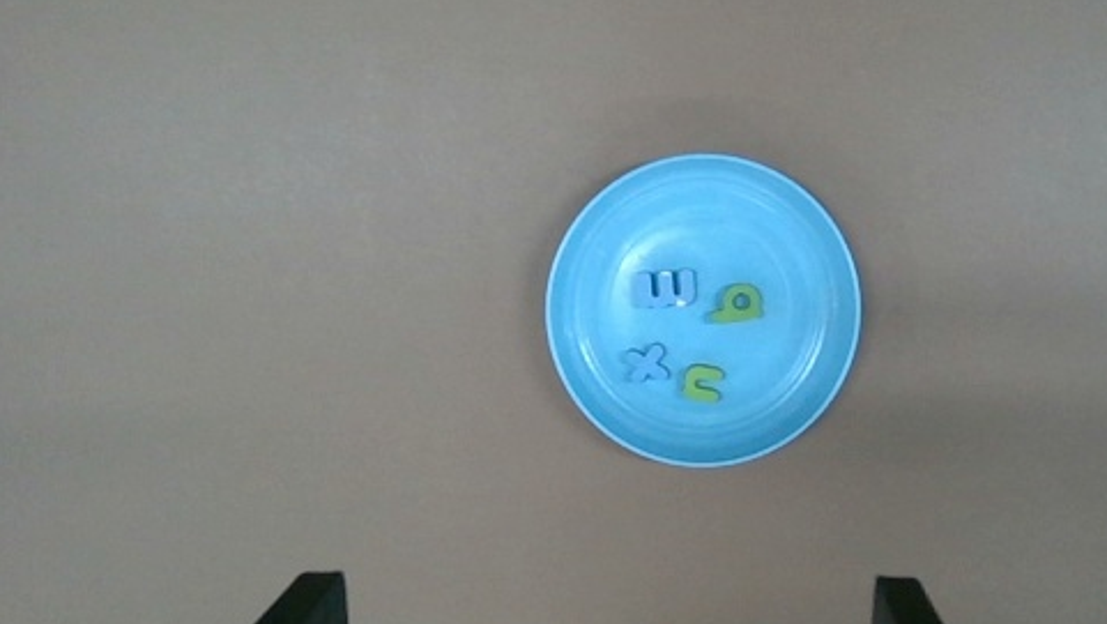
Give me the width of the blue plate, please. Maybe 7.9 inches.
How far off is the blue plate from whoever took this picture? About 23.1 inches from the camera.
